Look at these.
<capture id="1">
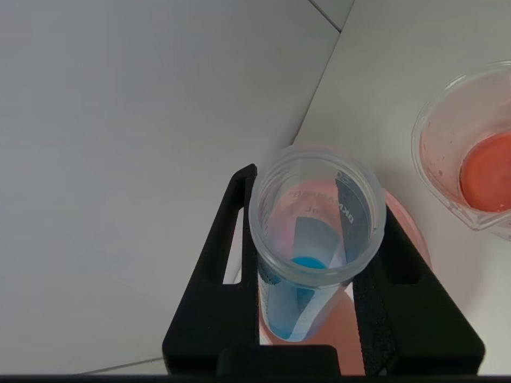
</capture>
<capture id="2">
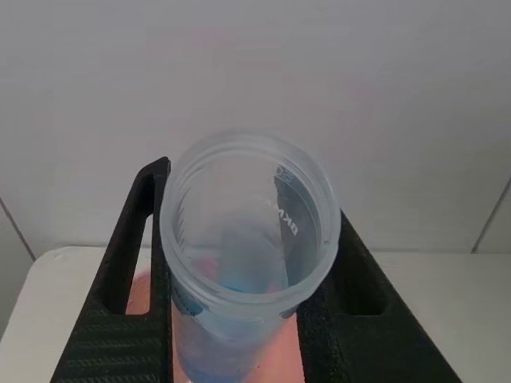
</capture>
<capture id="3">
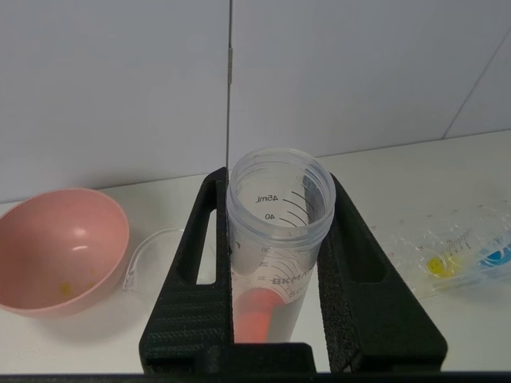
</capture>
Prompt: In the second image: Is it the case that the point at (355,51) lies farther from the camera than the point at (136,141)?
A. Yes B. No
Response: B

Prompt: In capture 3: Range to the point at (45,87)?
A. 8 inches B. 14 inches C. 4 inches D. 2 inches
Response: B

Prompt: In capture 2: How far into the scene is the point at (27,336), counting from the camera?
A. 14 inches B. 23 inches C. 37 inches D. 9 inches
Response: A

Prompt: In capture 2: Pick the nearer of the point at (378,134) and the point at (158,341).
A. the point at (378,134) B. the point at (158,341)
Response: B

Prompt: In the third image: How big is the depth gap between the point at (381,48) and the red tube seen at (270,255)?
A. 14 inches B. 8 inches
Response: A

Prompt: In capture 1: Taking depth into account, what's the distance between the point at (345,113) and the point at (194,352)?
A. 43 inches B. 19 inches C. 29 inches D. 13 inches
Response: D

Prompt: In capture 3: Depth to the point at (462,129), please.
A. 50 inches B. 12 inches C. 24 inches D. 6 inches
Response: C

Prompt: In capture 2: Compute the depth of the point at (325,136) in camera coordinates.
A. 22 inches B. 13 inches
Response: B

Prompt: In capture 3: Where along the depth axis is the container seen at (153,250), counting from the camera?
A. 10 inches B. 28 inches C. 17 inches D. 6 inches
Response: C

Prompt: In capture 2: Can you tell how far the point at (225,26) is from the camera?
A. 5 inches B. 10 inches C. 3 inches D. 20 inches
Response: B

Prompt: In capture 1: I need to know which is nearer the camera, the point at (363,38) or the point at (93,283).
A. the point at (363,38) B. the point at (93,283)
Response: B

